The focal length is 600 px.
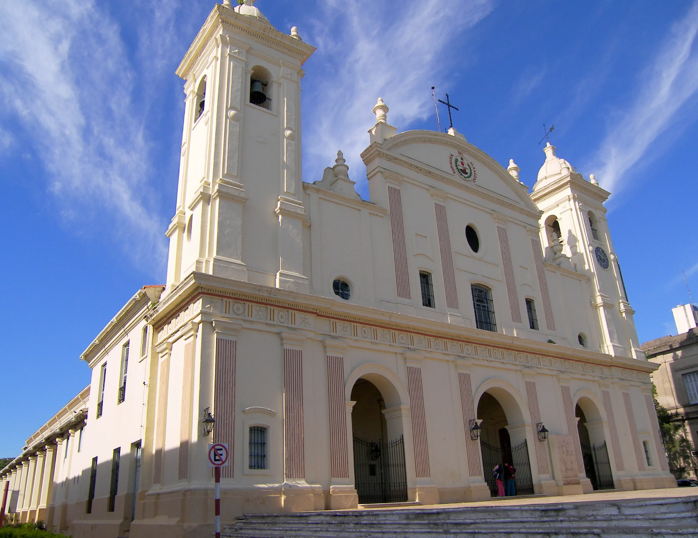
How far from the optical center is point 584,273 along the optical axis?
2816 cm

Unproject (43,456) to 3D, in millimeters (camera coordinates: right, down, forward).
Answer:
(-17219, 10558, 33531)

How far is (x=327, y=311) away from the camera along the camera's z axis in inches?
674

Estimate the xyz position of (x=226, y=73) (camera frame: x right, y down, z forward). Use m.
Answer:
(-3.81, -6.06, 18.48)

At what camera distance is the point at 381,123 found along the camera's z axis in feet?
74.0

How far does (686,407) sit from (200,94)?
108 feet

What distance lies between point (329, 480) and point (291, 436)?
5.37 feet

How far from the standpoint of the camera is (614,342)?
27031mm

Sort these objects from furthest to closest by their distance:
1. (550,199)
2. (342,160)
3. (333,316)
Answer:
(550,199)
(342,160)
(333,316)

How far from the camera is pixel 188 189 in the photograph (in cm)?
1898

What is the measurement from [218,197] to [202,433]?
21.0 feet

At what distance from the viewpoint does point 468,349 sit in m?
20.6

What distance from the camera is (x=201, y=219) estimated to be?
54.9 feet

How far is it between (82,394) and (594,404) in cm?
2324

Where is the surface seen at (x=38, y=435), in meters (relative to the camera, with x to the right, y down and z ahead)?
(-20.56, 11.05, 39.44)

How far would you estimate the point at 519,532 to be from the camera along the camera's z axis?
871cm

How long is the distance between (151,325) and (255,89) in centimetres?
827

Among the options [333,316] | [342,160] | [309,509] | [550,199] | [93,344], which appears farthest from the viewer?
[550,199]

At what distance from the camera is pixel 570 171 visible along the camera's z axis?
30266 millimetres

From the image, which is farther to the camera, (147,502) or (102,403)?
(102,403)

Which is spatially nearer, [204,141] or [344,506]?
[344,506]

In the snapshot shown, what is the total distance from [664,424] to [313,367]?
94.8 feet
